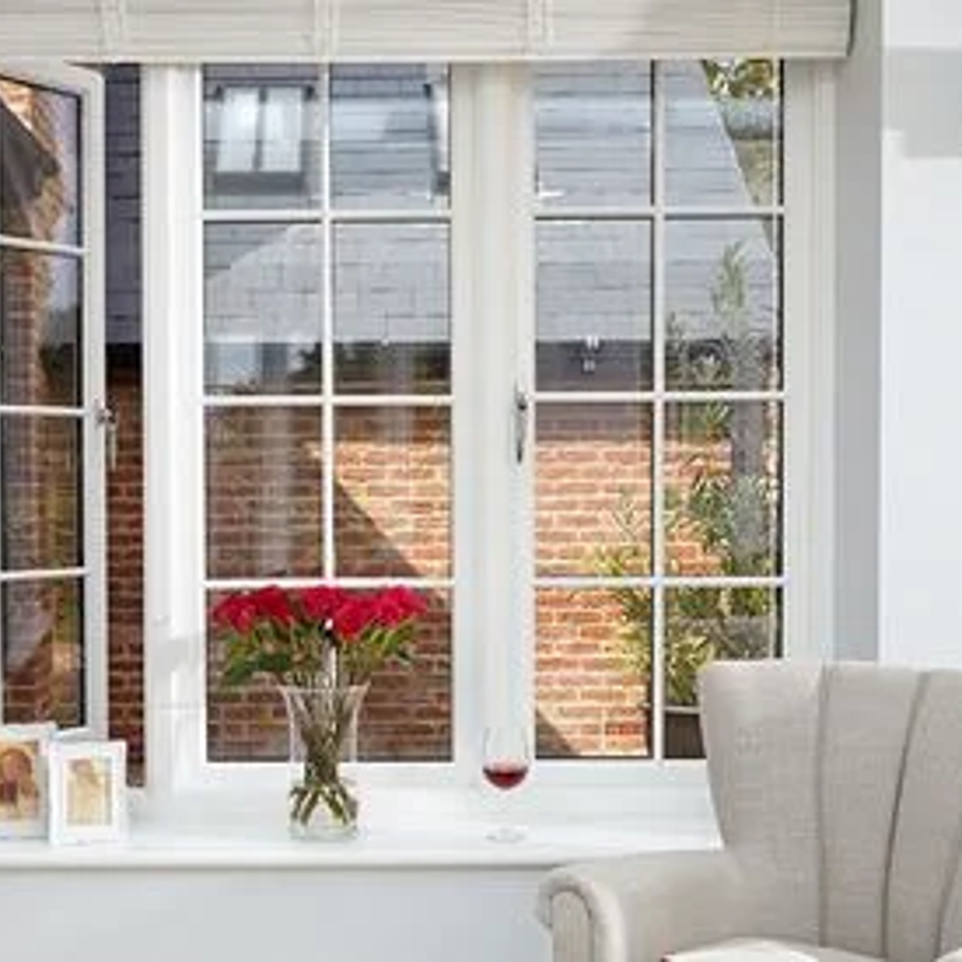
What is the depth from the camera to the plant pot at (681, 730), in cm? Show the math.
Edges: (683, 706), (683, 760)
Actual size parallel to the image plane ≈ 11.8 cm
Size in pixels = 760 - 706 = 54 px
Focal length ≈ 1750 px
Distance from the camera = focal length · actual size / size in pixels = 1750 · 11.8 / 54 = 382.4 cm
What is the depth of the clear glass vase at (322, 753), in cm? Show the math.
Edges: (322, 687), (325, 840)
Actual size parallel to the image plane ≈ 31.7 cm
Size in pixels = √((325 - 322)² + (840 - 687)²) = 153 px
Distance from the camera = focal length · actual size / size in pixels = 1750 · 31.7 / 153 = 362.6 cm
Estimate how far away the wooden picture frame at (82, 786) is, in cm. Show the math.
Edges: (87, 739), (87, 844)
Actual size parallel to the image plane ≈ 21.6 cm
Size in pixels = 844 - 739 = 105 px
Distance from the camera = focal length · actual size / size in pixels = 1750 · 21.6 / 105 = 360.0 cm
